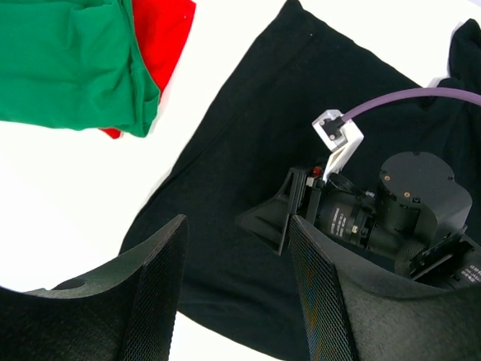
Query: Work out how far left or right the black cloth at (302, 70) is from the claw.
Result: The left/right gap between the gripper fingers and the black cloth at (302, 70) measures 8.8 centimeters to the right.
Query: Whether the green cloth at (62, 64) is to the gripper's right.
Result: No
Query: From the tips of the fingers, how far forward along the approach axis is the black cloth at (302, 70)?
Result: Only counting the approach direction, the black cloth at (302, 70) is forward of the fingertip plane by 33.5 centimeters.
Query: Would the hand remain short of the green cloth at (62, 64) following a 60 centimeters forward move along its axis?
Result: No
